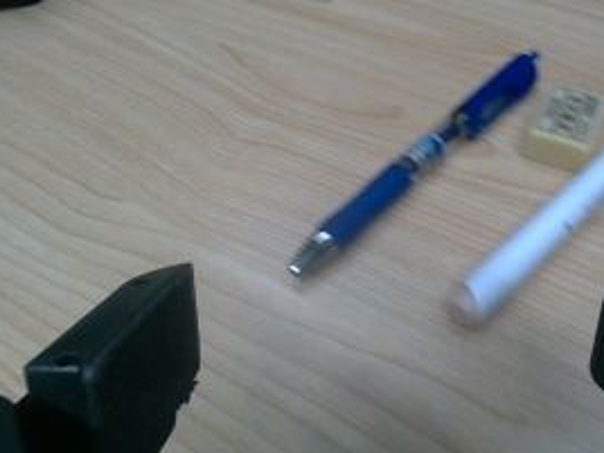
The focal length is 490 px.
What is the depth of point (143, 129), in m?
0.205
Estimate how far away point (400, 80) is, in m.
0.216
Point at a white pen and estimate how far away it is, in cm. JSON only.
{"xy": [503, 271], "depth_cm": 14.7}
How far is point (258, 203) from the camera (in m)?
0.180
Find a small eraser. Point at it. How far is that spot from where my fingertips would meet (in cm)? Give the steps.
Where the fingertips would meet: pixel (385, 298), depth ≈ 11.2 cm
Small eraser: pixel (566, 118), depth ≈ 18.0 cm
Forward = object depth − fingertip depth = 18.0 − 11.2 = 6.8 cm
Right of the fingertips ≈ 7.3 cm
Down from the fingertips ≈ -6.3 cm
Straight-line distance = √(forward² + right² + down²) = √(6.8² + 7.3² + (-6.3)²) = 11.8 cm
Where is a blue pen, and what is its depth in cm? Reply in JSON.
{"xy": [508, 86], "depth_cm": 19.7}
